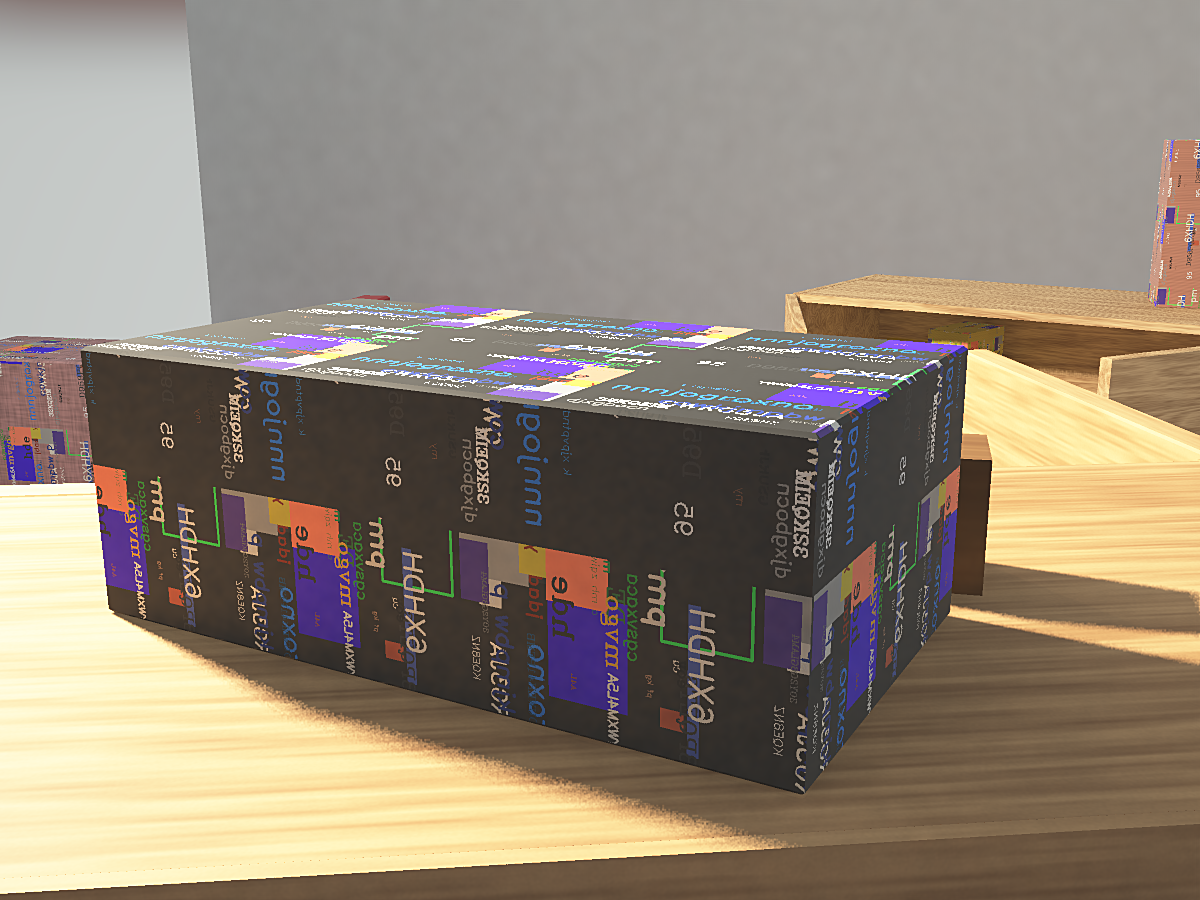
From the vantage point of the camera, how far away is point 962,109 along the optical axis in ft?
12.11

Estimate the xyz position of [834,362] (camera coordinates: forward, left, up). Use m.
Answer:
(0.251, -0.047, 0.018)

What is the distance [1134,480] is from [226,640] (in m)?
0.28

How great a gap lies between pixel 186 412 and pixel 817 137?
3.92 meters

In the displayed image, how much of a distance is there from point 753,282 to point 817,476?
13.420ft

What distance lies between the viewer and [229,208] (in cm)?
572.0

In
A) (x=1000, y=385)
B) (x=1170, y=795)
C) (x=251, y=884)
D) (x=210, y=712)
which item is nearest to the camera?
(x=251, y=884)

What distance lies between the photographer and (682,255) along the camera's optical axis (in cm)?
435.8

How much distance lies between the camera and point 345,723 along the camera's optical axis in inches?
9.25

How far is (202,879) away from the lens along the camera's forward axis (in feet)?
0.61

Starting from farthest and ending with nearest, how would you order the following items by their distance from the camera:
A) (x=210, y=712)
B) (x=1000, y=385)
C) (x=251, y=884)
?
(x=1000, y=385), (x=210, y=712), (x=251, y=884)

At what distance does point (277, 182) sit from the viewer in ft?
18.03

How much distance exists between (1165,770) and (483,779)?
11.7 centimetres

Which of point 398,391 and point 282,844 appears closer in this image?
point 282,844

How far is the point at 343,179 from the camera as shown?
525.3 cm

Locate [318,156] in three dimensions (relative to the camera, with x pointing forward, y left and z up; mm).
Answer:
(5312, 1192, 1243)

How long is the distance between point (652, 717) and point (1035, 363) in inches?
66.69

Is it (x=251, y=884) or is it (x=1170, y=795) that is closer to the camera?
(x=251, y=884)

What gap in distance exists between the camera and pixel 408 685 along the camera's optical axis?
0.25m

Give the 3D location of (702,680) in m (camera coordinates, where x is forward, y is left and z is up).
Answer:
(0.213, -0.017, -0.039)

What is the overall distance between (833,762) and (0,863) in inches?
5.33

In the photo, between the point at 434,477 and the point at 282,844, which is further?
the point at 434,477

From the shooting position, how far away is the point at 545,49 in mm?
4518
